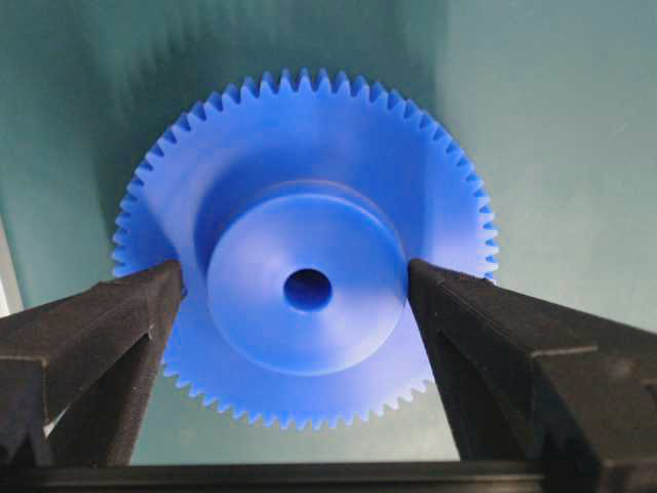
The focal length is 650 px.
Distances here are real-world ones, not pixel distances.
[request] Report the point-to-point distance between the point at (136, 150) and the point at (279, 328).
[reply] 6.2 centimeters
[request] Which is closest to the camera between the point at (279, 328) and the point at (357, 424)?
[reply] the point at (279, 328)
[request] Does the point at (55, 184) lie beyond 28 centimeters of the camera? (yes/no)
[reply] no
